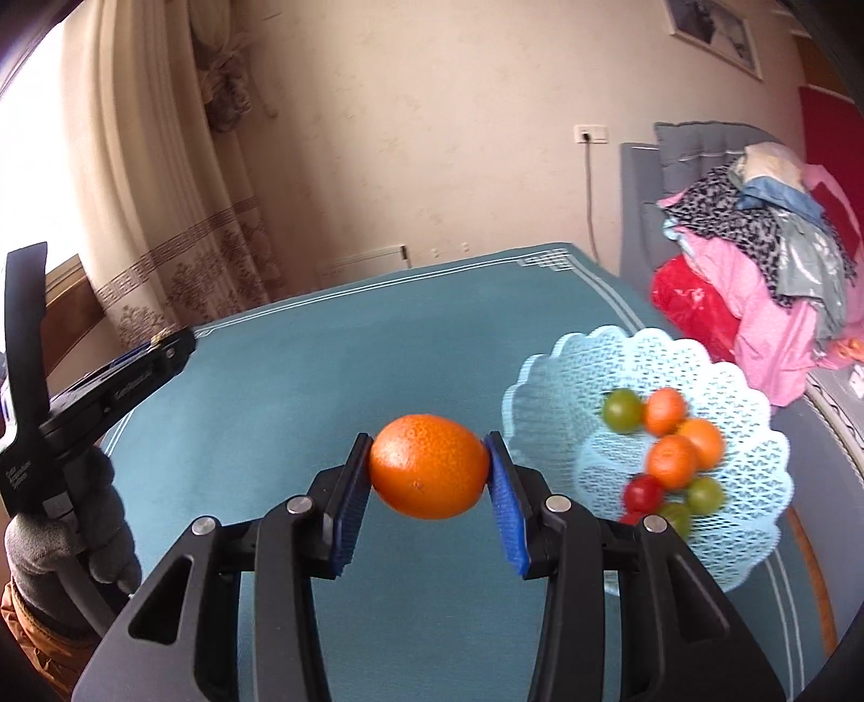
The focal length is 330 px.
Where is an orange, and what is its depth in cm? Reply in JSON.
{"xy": [427, 464], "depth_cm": 9.1}
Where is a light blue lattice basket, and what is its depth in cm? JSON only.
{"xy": [556, 432], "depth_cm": 21.2}
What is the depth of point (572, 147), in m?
1.191
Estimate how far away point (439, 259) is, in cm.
147.4
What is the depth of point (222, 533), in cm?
6.1
